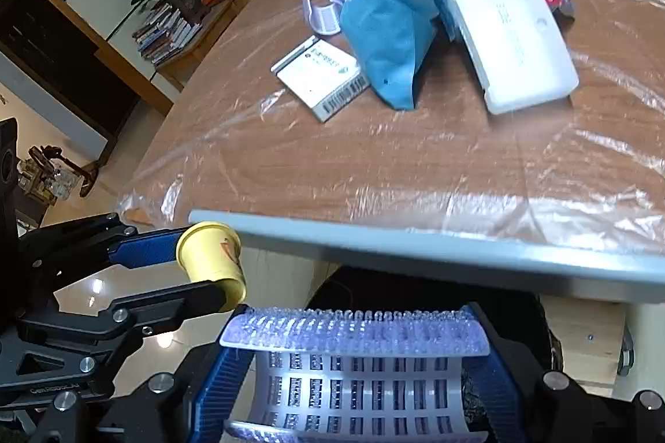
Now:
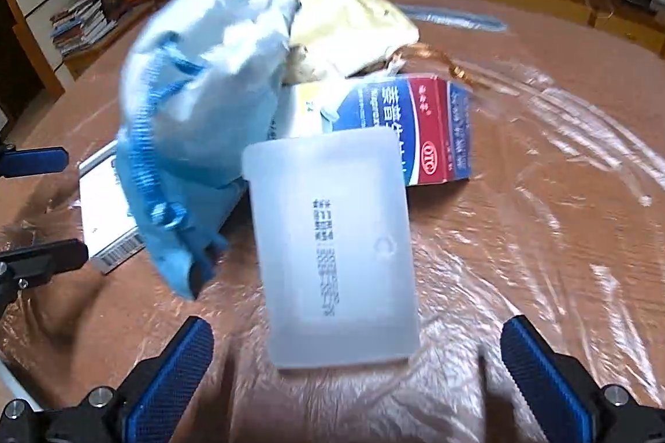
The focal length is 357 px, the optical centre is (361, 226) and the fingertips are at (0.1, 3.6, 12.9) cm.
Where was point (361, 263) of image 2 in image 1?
[531, 34]
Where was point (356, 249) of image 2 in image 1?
[527, 27]
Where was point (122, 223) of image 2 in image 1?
[337, 79]
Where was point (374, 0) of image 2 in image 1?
out of view
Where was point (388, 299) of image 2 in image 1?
[553, 53]
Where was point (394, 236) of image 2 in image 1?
[546, 19]
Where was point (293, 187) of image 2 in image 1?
out of view
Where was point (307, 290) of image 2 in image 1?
[506, 53]
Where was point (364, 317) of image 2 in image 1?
[542, 63]
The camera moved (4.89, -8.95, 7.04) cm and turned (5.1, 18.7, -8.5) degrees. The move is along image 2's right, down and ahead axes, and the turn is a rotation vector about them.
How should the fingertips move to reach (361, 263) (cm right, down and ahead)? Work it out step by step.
In image 1: (531, 34)
Lens distortion: too large to triangulate
Estimated depth ≈ 11.6 cm
Right of the camera = (x − centre x) × depth ÷ focal length = (361 − 361) × 11.6 ÷ 357 = 0.0 cm
Down from the camera = (y − centre y) × depth ÷ focal length = (263 − 226) × 11.6 ÷ 357 = 1.2 cm
From the fingertips = (right, down, depth) − fingertips = (0.0, 1.2, 11.6) − (0.1, 3.6, 12.9) = (-0.1, -2.4, -1.3) cm
Would closing now pinch that exact spot? no
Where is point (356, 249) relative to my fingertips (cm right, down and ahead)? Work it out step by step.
In image 1: (527, 27)
Lens distortion: too large to triangulate
Estimated depth ≈ 11.6 cm
Right of the camera = (x − centre x) × depth ÷ focal length = (356 − 361) × 11.6 ÷ 357 = -0.2 cm
Down from the camera = (y − centre y) × depth ÷ focal length = (249 − 226) × 11.6 ÷ 357 = 0.7 cm
From the fingertips = (right, down, depth) − fingertips = (-0.2, 0.7, 11.6) − (0.1, 3.6, 12.9) = (-0.3, -2.9, -1.3) cm
Would closing now pinch that exact spot? no
